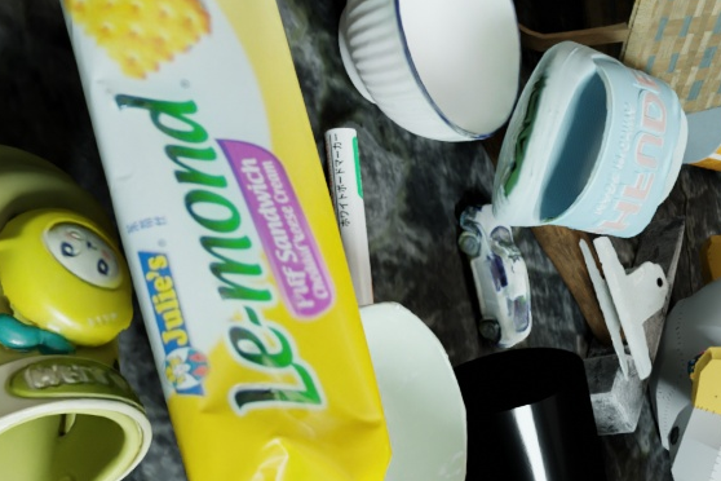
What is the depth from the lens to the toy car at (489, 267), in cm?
71.9
